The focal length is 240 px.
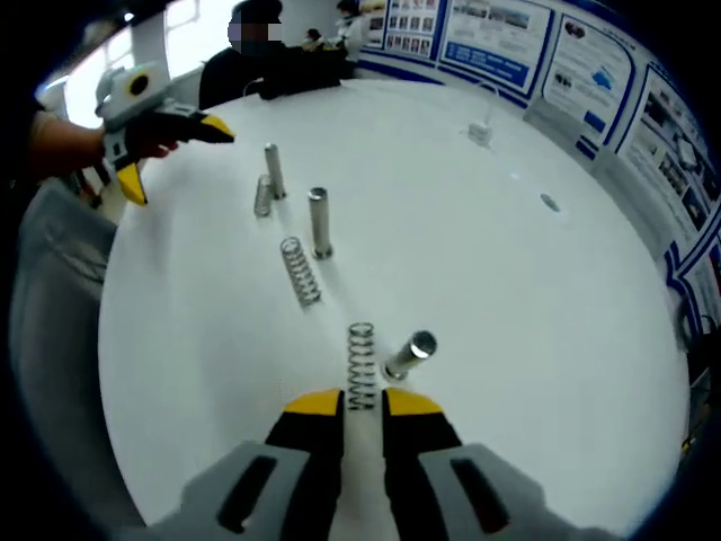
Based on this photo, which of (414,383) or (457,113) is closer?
(414,383)

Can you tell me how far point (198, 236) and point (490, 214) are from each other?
29.8 cm

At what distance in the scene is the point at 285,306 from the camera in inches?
6.05

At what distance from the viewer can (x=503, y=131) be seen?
17.11 inches

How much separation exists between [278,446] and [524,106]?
2395 millimetres

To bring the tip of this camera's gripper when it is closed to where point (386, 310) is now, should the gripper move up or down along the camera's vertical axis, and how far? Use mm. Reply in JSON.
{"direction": "up", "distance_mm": 41}

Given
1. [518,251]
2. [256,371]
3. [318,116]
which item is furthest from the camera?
[318,116]

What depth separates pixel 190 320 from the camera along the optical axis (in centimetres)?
13.9

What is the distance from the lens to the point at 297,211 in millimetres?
203

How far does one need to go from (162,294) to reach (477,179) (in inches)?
14.37

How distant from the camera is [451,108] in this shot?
0.46 meters

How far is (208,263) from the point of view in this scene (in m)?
0.17

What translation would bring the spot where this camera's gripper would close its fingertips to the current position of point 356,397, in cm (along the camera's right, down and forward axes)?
(-0.8, 0.7, 0.1)

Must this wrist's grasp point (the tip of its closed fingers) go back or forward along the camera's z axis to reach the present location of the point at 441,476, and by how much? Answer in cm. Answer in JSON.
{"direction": "back", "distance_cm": 8.6}

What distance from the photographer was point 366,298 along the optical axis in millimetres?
162

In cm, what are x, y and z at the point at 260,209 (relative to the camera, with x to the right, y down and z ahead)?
(-9.3, -6.3, 19.4)

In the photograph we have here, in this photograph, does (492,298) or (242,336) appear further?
(492,298)

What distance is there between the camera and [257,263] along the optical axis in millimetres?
170

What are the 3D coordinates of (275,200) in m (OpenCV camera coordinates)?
(-0.086, -0.077, 0.210)

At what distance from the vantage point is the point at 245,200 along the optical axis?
0.21 m

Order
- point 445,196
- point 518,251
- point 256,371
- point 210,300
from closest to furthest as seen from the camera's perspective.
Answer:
point 256,371 < point 210,300 < point 518,251 < point 445,196

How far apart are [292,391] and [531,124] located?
201.3 cm

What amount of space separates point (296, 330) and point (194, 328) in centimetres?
7.9

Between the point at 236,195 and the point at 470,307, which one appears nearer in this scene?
the point at 470,307

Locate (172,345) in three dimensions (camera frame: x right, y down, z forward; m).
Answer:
(-0.139, 0.048, 0.127)

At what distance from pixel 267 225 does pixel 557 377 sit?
0.28 meters

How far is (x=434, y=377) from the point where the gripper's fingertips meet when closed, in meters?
0.04
